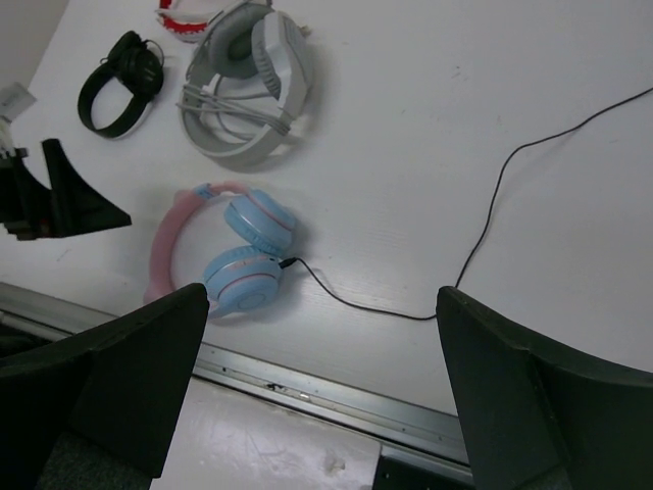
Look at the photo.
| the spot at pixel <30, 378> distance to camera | 6.5 centimetres. |
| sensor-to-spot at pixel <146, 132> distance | 63.8 centimetres. |
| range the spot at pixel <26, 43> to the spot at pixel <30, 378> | 96.3 centimetres. |
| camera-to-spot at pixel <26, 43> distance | 75.5 centimetres. |
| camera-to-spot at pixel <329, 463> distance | 41.4 centimetres. |
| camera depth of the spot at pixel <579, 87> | 45.8 centimetres. |
